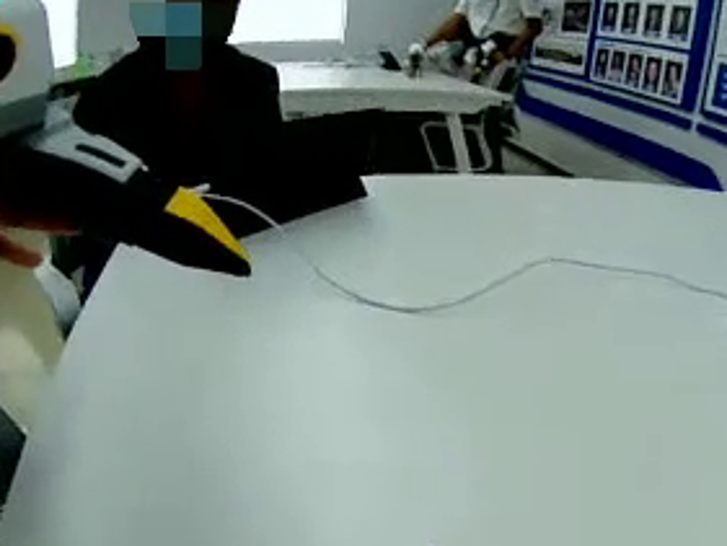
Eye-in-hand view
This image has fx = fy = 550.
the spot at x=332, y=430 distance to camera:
12.1 in
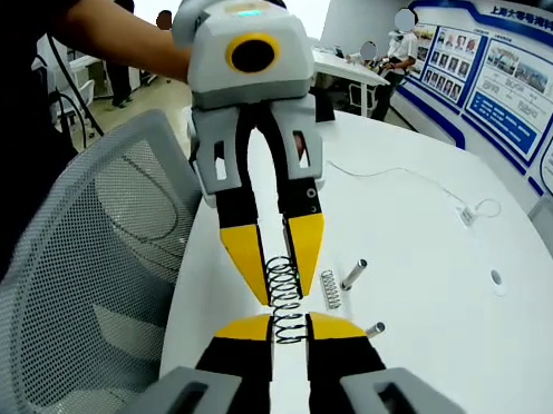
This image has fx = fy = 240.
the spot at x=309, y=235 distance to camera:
5.3 in
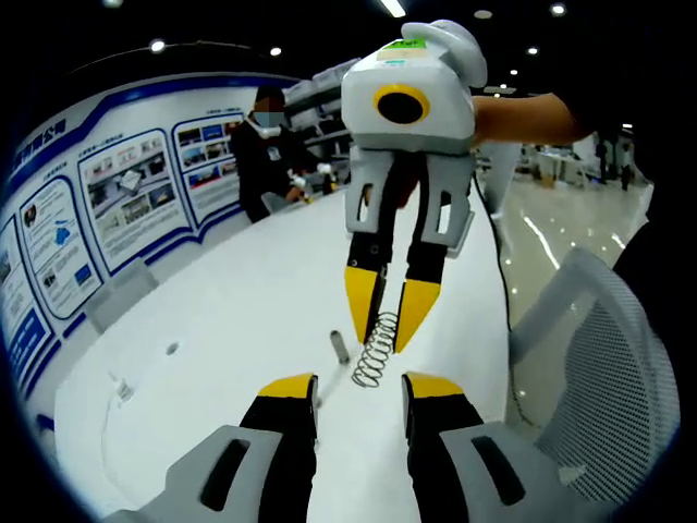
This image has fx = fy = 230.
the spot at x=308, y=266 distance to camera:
23.3 in
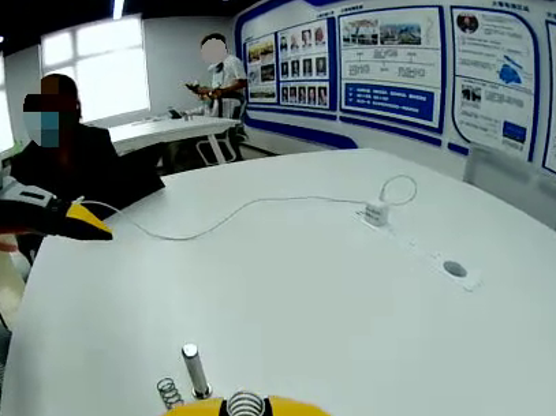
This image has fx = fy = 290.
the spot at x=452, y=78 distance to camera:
66.9 in
